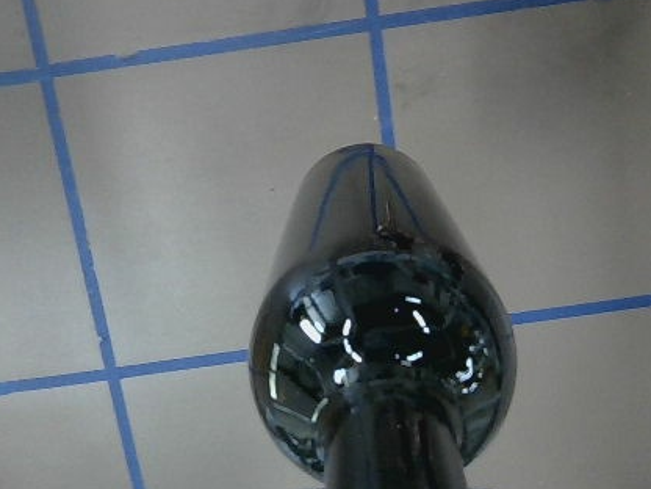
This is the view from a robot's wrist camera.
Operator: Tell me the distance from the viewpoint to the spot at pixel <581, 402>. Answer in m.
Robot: Roughly 0.590m from the viewpoint.
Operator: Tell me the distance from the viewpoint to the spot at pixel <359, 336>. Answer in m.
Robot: Roughly 0.169m from the viewpoint.
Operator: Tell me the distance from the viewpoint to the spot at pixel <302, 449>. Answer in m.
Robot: Roughly 0.177m from the viewpoint.
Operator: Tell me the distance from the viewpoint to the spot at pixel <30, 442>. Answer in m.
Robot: Roughly 0.604m from the viewpoint.
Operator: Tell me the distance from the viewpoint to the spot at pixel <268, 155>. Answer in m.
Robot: Roughly 0.552m from the viewpoint.
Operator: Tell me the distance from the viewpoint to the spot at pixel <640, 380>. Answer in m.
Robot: Roughly 0.585m from the viewpoint.
